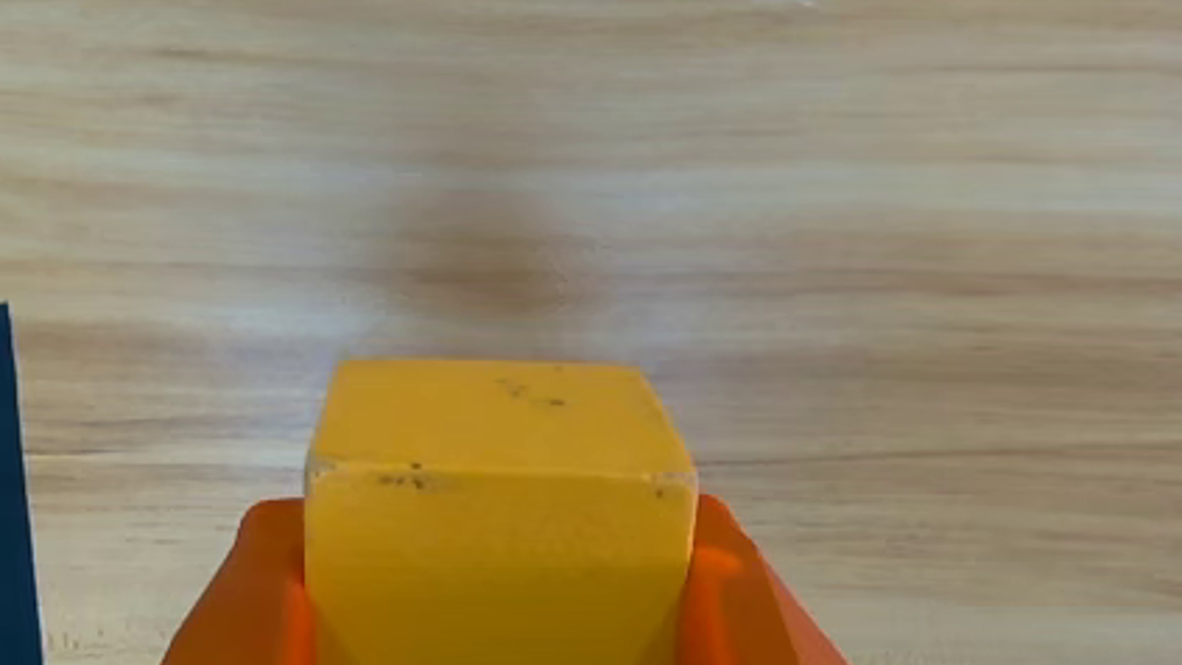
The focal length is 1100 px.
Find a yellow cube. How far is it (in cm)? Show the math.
Position in the image: (498, 546)
Opposite edges: (307, 567), (684, 573)
Size in pixels = √((684 − 307)² + (573 − 567)²) = 377 px
Physical size ≈ 4.0 cm
Distance from the camera = focal length × physical size / size in pixels = 1100 × 4.0 / 377 = 11.7 cm
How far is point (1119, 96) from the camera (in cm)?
22.3
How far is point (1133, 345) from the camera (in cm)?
23.9
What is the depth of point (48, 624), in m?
0.265
